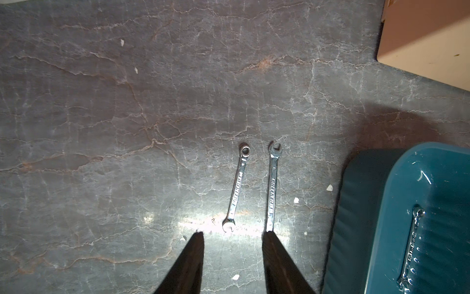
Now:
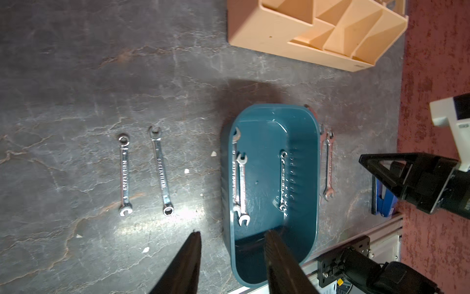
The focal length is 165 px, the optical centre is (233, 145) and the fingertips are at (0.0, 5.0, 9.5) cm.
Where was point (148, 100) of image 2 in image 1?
[276, 113]
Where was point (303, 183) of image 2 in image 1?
[448, 262]
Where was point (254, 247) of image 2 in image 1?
out of view
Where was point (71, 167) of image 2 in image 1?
[194, 166]
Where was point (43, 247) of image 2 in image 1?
[154, 239]
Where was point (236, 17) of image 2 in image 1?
[409, 29]
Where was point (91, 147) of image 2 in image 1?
[215, 151]
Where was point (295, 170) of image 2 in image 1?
[437, 239]
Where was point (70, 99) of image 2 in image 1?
[210, 100]
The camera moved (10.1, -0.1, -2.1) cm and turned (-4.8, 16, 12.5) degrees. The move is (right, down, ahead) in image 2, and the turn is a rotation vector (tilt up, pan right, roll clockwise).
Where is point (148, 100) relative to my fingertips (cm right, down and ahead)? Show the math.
Match in image 1: (276, 113)
Lens distortion: small
With the camera's turn undone = (276, 113) rotated by (4.8, -16, -12.5) degrees = (220, 96)
Shift in x = 220 - 148 = 72 px
Pixels from centre = 220 - 233 = -13 px
Depth = (focal length × move right - pixels from centre × move ahead) / shift = (165 × 10.1 - (-13) × (-2.1)) / 72 = (1666.5 - 27.3) / 72 = 1639.2 / 72 = 22.8 cm
Right of the camera ≈ -11.7 cm
Down from the camera ≈ -5.8 cm
Offset = (right, down, depth) - fingertips = (-11.7, -5.8, 22.8) - (0.0, 5.0, 9.5) = (-11.7, -10.8, 13.3) cm
Between the fingers? no
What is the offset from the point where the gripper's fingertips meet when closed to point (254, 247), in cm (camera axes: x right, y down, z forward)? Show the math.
Match in image 1: out of view, so can't triangulate
Depth ≈ 30.2 cm
Right of the camera ≈ 3.9 cm
Down from the camera ≈ 17.5 cm
Offset = (right, down, depth) - fingertips = (3.9, 17.5, 30.2) - (0.0, 5.0, 9.5) = (3.9, 12.5, 20.7) cm
Between the fingers? no
